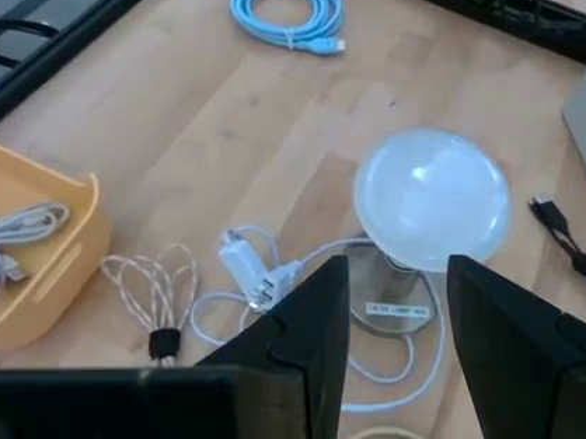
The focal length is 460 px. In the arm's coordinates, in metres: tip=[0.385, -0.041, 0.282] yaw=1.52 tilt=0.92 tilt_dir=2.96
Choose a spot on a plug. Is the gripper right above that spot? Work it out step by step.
Plug: pixel (246, 264)
Where the gripper would land: (308, 410)
Gap right in the image ~ -0.057 m
Gap up in the image ~ 0.096 m
Image right, in the arm's axes = (cos(yaw), sin(yaw)) = (cos(1.52), sin(1.52)) = (0.051, 0.999)
Image up, in the arm's axes = (-sin(yaw), cos(yaw)) = (-0.999, 0.051)
Move = gap right * image right + gap up * image up = -0.057 * (0.051, 0.999) + 0.096 * (-0.999, 0.051) = (-0.099, -0.052) m
Goal = tip + move = (0.385, -0.041) + (-0.099, -0.052) = (0.286, -0.093) m
Length of the move = sqrt((-0.099)**2 + (-0.052)**2) = 0.112 m
Lined up (within 0.02 m)? 0.112 >= 0.02, so no
